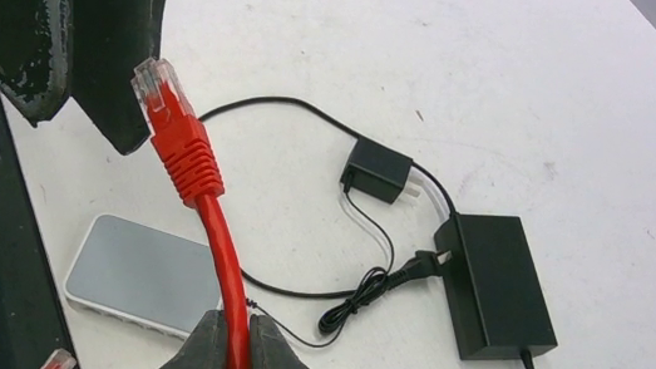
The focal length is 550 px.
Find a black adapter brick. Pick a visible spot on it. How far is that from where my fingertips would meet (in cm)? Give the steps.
Where the fingertips would meet: pixel (236, 324), depth: about 14.9 cm
Black adapter brick: pixel (501, 320), depth: about 37.9 cm
Forward = object depth - fingertip depth = 37.9 - 14.9 = 23.0 cm
Right of the fingertips: about 18.0 cm
Down from the fingertips: about 2.6 cm
Straight-line distance = sqrt(forward^2 + right^2 + down^2) = sqrt(23.0^2 + 18.0^2 + 2.6^2) = 29.3 cm
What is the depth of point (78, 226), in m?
0.399
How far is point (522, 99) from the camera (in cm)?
53.4
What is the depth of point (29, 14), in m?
0.129
